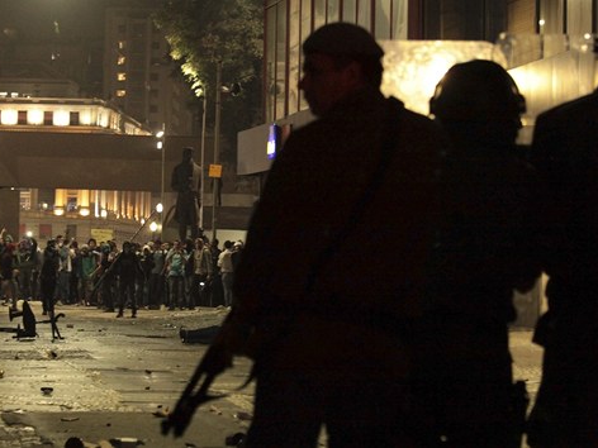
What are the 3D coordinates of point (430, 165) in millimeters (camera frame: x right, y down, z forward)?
(377, -169, 3971)

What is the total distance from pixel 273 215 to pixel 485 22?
23.7 meters

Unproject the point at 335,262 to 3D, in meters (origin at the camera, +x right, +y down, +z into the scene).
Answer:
(0.10, 0.11, 3.78)

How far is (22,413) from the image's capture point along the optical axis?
34.6 ft

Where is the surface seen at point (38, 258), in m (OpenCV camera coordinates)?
(-6.48, 0.87, 34.40)

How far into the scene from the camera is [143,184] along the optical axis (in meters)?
58.2

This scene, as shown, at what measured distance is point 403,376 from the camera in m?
3.83

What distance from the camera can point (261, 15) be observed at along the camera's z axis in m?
54.9

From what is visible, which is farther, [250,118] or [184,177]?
[250,118]

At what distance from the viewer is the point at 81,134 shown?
57.1 m

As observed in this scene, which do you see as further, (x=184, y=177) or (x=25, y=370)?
(x=184, y=177)

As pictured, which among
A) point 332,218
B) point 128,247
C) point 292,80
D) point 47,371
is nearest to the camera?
point 332,218

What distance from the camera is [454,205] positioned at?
4754 millimetres

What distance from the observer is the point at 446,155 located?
4184 mm

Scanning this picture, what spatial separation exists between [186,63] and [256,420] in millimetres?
51946

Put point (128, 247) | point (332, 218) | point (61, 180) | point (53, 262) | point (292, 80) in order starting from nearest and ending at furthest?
point (332, 218) → point (53, 262) → point (128, 247) → point (292, 80) → point (61, 180)

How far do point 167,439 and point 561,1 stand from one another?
1513 centimetres

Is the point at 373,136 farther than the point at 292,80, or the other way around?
the point at 292,80

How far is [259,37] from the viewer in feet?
180

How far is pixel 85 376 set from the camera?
14053 millimetres

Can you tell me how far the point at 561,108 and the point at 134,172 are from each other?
179ft

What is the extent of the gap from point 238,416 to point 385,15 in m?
22.4

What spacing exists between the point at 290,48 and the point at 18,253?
11.8 meters
